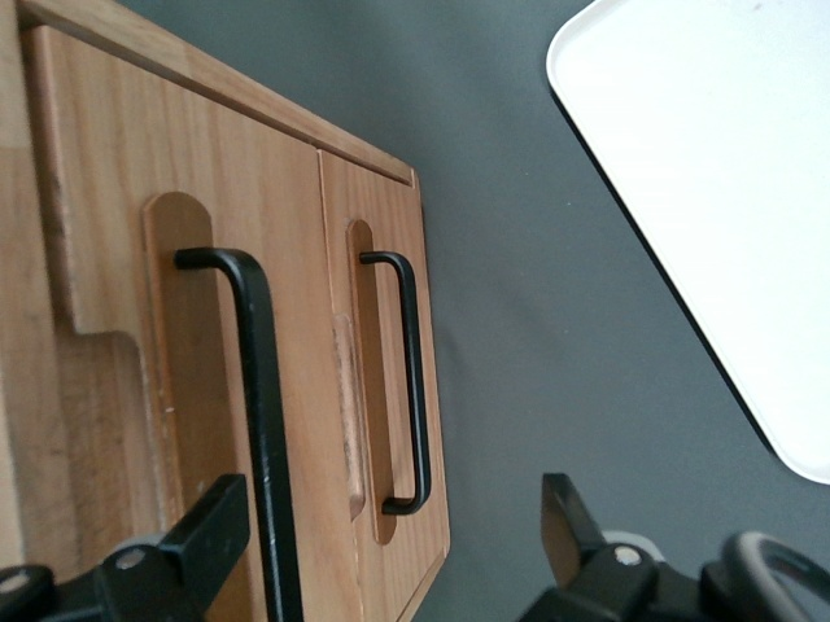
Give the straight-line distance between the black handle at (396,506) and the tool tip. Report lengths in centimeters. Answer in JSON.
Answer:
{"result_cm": 18.2}
